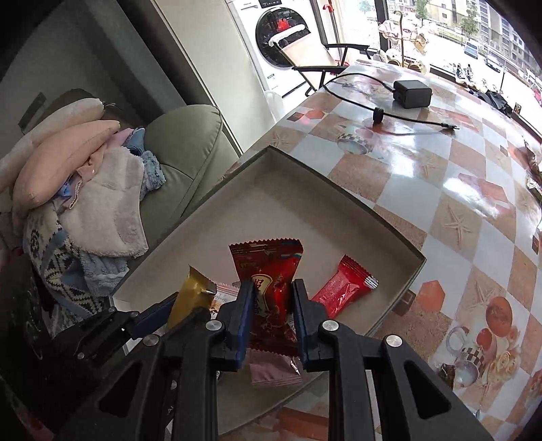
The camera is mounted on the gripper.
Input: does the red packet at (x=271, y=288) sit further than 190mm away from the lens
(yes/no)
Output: No.
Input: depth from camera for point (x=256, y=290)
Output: Approximately 110mm.
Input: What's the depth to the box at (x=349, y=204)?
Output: Approximately 181mm.
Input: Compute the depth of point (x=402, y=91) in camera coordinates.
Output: Approximately 235mm.
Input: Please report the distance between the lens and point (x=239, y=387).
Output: Approximately 154mm.
